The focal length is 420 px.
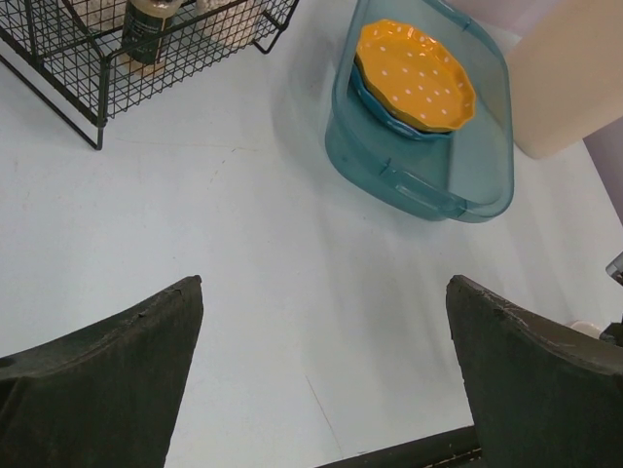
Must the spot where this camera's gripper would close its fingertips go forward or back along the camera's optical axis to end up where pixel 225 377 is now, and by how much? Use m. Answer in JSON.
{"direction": "forward", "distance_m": 0.200}

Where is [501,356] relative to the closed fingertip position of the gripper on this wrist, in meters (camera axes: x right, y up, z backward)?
(0.042, -0.011, 0.049)

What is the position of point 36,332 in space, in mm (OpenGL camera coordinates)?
(-197, -71, -306)

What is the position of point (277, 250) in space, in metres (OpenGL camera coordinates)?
(-0.033, -0.016, -0.417)

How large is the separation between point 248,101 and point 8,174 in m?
0.241

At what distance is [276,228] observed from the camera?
1.399ft

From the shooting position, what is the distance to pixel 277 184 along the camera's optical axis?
44.9cm

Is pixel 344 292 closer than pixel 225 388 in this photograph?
No

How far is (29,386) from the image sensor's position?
6.5 centimetres

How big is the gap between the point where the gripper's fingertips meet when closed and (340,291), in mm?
285

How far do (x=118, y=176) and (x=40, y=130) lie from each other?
0.238 ft

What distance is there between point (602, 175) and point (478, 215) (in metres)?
0.567

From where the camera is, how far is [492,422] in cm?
10.6

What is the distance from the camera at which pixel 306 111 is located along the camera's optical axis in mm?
511

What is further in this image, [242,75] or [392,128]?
[392,128]

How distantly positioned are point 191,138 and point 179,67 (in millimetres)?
82

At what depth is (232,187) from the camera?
42.3 cm

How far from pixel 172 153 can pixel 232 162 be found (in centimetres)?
5.8

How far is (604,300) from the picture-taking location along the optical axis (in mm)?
635

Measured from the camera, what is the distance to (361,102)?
1.826ft

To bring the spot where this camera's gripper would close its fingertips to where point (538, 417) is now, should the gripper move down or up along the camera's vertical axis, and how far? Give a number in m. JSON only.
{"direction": "down", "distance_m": 0.018}

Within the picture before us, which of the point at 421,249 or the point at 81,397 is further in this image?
the point at 421,249

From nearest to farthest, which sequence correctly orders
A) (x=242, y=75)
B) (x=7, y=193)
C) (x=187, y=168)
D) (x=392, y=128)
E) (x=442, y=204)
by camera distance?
(x=7, y=193)
(x=187, y=168)
(x=442, y=204)
(x=242, y=75)
(x=392, y=128)

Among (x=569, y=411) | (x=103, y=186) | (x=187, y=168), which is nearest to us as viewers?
(x=569, y=411)

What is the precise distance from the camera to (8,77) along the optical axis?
1.213 feet

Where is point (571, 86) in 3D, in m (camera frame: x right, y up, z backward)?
(0.377, 0.214, -0.587)

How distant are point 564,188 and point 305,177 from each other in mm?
513
